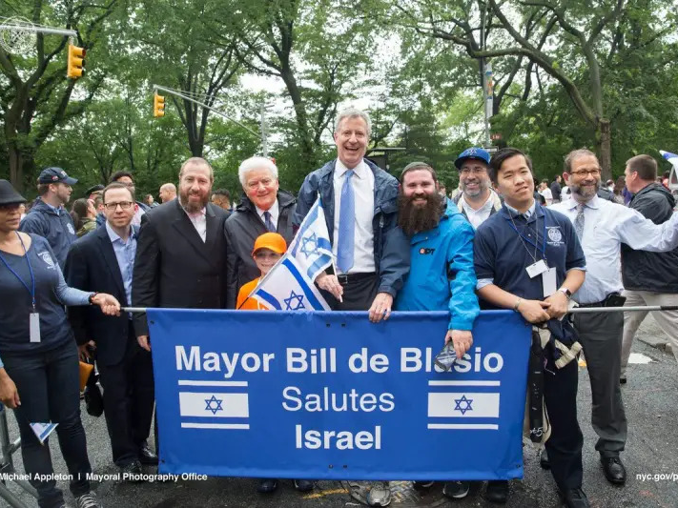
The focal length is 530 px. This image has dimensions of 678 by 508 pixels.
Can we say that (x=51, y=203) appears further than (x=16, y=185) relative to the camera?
No

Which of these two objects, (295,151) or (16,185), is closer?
(16,185)

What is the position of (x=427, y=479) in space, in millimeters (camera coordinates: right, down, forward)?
(501, 1276, 2997)

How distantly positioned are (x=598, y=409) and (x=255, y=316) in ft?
7.86

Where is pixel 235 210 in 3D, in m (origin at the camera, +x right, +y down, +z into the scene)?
(-0.77, -0.32, 3.95)

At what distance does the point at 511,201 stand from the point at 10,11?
72.5ft

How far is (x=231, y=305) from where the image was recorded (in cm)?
379

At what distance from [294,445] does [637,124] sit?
21.5 meters

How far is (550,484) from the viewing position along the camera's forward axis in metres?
3.49

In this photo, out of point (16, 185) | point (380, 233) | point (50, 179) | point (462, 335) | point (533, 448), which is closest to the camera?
point (462, 335)

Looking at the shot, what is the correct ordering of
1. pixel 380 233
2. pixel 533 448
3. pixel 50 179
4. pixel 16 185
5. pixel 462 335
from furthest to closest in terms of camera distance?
pixel 16 185
pixel 50 179
pixel 533 448
pixel 380 233
pixel 462 335

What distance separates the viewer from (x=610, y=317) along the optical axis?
3.45 metres

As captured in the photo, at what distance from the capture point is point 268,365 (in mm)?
2983

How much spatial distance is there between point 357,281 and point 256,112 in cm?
2596

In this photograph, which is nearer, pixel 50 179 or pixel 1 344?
pixel 1 344

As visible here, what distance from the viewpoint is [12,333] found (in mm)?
3109

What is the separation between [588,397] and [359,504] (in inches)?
107

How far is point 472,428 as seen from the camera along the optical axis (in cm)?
296

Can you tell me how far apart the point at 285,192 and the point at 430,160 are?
24.1 meters

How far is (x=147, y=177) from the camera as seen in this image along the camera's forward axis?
38.5 m

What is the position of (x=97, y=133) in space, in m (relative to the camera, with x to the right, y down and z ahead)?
(-16.17, -8.06, 36.00)

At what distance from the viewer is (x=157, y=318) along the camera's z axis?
3047 millimetres

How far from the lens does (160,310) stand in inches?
120
